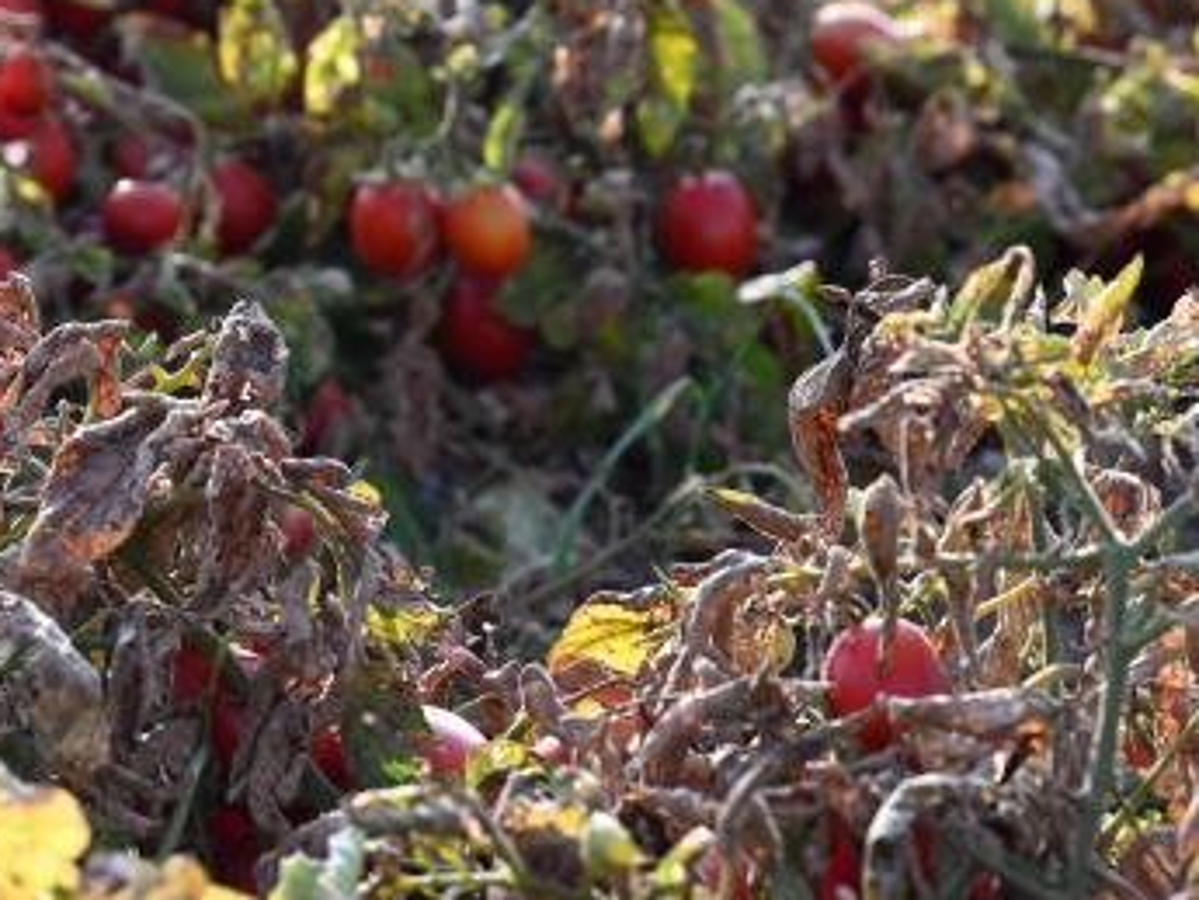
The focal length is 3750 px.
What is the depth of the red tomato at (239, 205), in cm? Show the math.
Opposite edges: (241, 158), (241, 252)
Physical span ~ 8.1 cm
Span in the image = 252 - 158 = 94 px
Depth = focal length * physical span / span in the image = 3750 * 8.1 / 94 = 323.1 cm
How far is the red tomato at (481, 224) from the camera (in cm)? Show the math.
Opposite edges: (487, 180), (488, 281)
Physical span ~ 8.5 cm
Span in the image = sqrt((488 - 487)**2 + (281 - 180)**2) = 101 px
Depth = focal length * physical span / span in the image = 3750 * 8.5 / 101 = 315.6 cm
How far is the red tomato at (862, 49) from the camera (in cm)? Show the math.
Opposite edges: (808, 37), (905, 37)
Physical span ~ 9.2 cm
Span in the image = 905 - 808 = 97 px
Depth = focal length * physical span / span in the image = 3750 * 9.2 / 97 = 355.7 cm
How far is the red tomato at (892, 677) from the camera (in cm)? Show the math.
Opposite edges: (834, 714), (926, 632)
Physical span ~ 6.7 cm
Span in the image = sqrt((926 - 834)**2 + (714 - 632)**2) = 123 px
Depth = focal length * physical span / span in the image = 3750 * 6.7 / 123 = 204.3 cm
